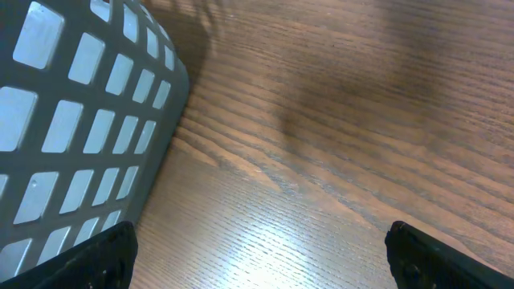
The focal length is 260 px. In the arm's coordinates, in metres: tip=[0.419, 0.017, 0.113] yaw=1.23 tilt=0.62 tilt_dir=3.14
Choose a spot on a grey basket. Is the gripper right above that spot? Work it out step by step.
Grey basket: at (95, 87)
Where the gripper would land: (290, 204)
Gap right in the picture ≈ -0.081 m
Gap up in the picture ≈ 0.065 m
Picture right, in the arm's axes = (cos(yaw), sin(yaw)) = (cos(1.23), sin(1.23)) = (0.334, 0.942)
Picture up, in the arm's axes = (-sin(yaw), cos(yaw)) = (-0.942, 0.334)
Move = gap right × picture right + gap up × picture up = -0.081 × (0.334, 0.942) + 0.065 × (-0.942, 0.334) = (-0.088, -0.055) m
Target = tip + move = (0.419, 0.017) + (-0.088, -0.055) = (0.331, -0.038) m
Length of the move = √((-0.088)² + (-0.055)²) = 0.104 m
Lined up (within 0.02 m)? 0.104 ≥ 0.02, so no
